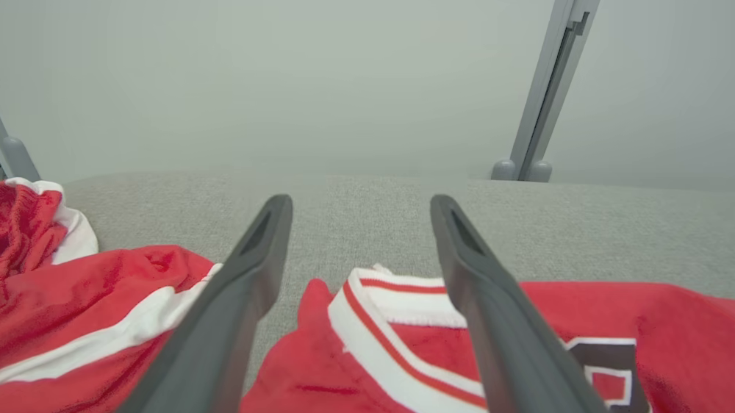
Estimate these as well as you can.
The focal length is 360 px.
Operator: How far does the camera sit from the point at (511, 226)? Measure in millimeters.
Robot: 312 mm
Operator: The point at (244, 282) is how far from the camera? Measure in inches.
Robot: 3.0 in
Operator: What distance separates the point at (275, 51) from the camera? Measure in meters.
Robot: 0.568 m
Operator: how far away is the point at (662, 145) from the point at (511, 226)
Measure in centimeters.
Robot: 53.8 cm
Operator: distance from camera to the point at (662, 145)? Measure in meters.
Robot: 0.633 m
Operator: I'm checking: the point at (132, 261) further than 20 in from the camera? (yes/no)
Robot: no
